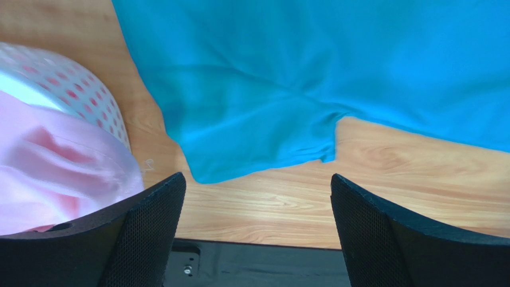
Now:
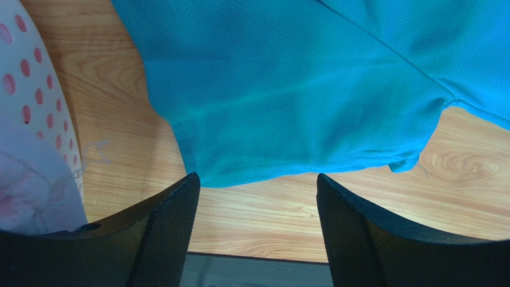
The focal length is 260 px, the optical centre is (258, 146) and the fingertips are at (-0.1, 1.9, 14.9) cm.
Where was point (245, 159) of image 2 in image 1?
[227, 162]
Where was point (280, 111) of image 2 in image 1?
[241, 131]
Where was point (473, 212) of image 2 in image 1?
[412, 193]
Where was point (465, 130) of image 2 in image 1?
[369, 130]
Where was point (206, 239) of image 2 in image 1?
[213, 228]
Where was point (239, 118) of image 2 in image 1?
[218, 138]
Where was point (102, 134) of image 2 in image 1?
[146, 155]
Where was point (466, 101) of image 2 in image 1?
[353, 113]
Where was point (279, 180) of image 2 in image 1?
[253, 176]
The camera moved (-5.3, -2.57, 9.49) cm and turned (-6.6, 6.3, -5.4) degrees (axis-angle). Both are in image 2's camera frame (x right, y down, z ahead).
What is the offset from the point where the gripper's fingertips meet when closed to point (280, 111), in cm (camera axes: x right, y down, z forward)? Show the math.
Match in image 1: (241, 131)
Lens distortion: small
Corrected for the turn = (241, 131) rotated by (6.6, -6.3, 5.4) degrees = (215, 97)
Shift in x = 215 − 280 = -65 px
Pixels from centre = 215 − 258 = -43 px
Depth = (focal length × move right − pixels from centre × move ahead) / shift = (260 × (-5.3) − (-43) × 9.49) / (-65) = (-1378 − (-408.07)) / (-65) = -969.93 / (-65) = 14.9 cm
Right of the camera = (x − centre x) × depth / focal length = (280 − 258) × 14.9 / 260 = 1.3 cm
Down from the camera = (y − centre y) × depth / focal length = (111 − 146) × 14.9 / 260 = -2.0 cm
Offset = (right, down, depth) − fingertips = (1.3, -2.0, 14.9) − (-0.1, 1.9, 14.9) = (1.4, -3.9, 0.0) cm
Between the fingers? no
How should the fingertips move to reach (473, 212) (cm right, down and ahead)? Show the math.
Match in image 1: (412, 193)
Lens distortion: small
Corrected for the turn = (412, 193) rotated by (6.6, -6.3, 5.4) degrees = (370, 173)
Shift in x = 370 − 473 = -103 px
Pixels from centre = 370 − 258 = 112 px
Depth = (focal length × move right − pixels from centre × move ahead) / shift = (260 × (-5.3) − 112 × 9.49) / (-103) = (-1378 − 1062.88) / (-103) = -2440.88 / (-103) = 23.7 cm
Right of the camera ≈ 20.0 cm
Down from the camera ≈ 6.1 cm
Offset = (right, down, depth) − fingertips = (20.0, 6.1, 23.7) − (-0.1, 1.9, 14.9) = (20.1, 4.2, 8.8) cm
Between the fingers? no
